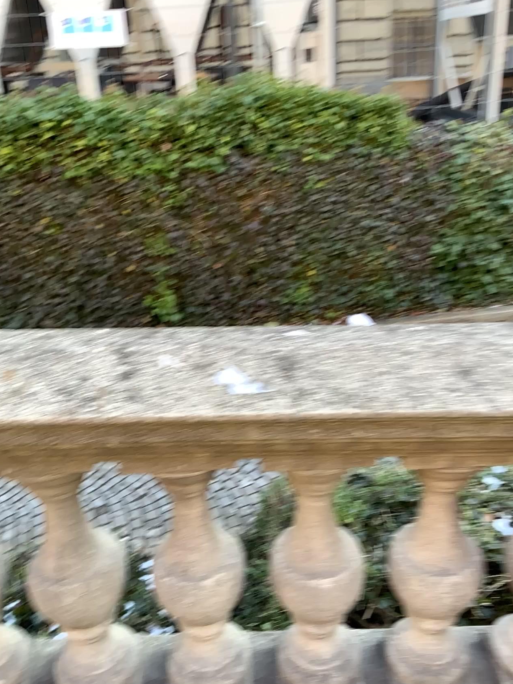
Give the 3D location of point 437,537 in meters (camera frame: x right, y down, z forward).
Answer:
(0.38, 0.41, 1.34)

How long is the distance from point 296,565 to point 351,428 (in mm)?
463

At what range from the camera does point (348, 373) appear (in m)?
1.09

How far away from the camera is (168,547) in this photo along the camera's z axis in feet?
4.36

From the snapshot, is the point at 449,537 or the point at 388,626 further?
the point at 388,626

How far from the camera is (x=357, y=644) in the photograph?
61.7 inches

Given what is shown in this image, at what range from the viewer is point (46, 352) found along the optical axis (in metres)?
1.15

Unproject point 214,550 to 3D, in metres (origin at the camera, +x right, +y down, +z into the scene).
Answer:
(-0.09, 0.43, 1.34)

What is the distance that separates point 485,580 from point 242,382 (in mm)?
801

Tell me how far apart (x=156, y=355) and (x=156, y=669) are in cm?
82

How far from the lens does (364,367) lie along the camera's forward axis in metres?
1.11

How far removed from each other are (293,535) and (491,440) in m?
0.47

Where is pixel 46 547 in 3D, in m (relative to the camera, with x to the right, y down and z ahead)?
(-0.43, 0.42, 1.33)

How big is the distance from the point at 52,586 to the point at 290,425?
671 mm

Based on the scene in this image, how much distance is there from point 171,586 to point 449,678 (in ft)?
2.27

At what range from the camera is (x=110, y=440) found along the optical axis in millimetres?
1039

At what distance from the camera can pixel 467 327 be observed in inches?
49.1

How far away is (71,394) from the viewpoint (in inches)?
40.9

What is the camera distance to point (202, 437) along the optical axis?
1042 millimetres
